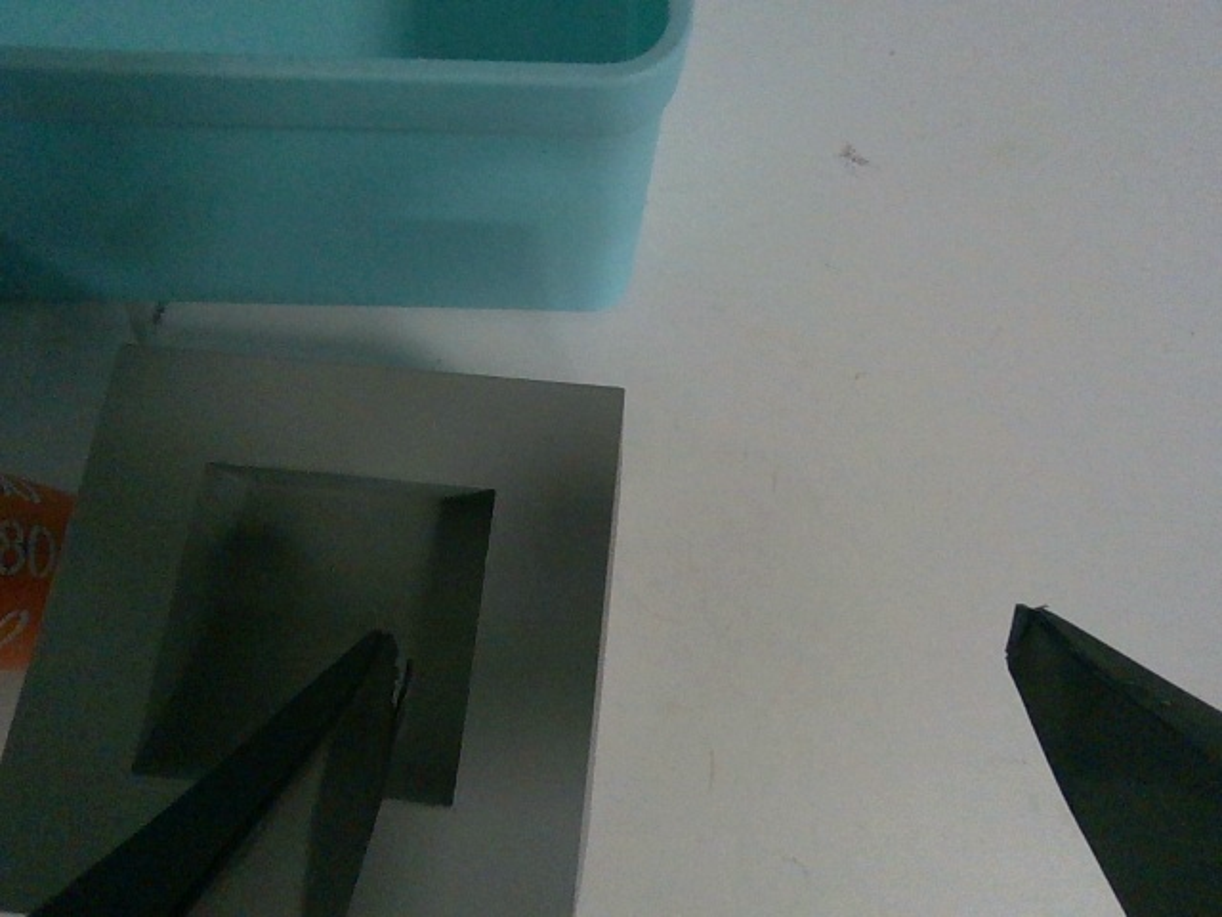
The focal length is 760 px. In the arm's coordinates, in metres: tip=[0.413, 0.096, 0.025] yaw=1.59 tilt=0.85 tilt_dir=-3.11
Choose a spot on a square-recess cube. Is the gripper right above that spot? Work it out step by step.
Square-recess cube: at (545, 574)
Spot straight below the gripper: (641, 683)
Gap right in the picture ≈ -0.019 m
Gap up in the picture ≈ 0.012 m
Picture right, in the arm's axes = (cos(yaw), sin(yaw)) = (cos(1.59), sin(1.59)) = (-0.019, 1.000)
Picture up, in the arm's axes = (-sin(yaw), cos(yaw)) = (-1.000, -0.019)
Move = gap right × picture right + gap up × picture up = -0.019 × (-0.019, 1.000) + 0.012 × (-1.000, -0.019) = (-0.012, -0.019) m
Target = tip + move = (0.413, 0.096) + (-0.012, -0.019) = (0.401, 0.077) m
Length of the move = √((-0.012)² + (-0.019)²) = 0.022 m
Lined up (within 0.02 m)? 0.022 ≥ 0.02, so no
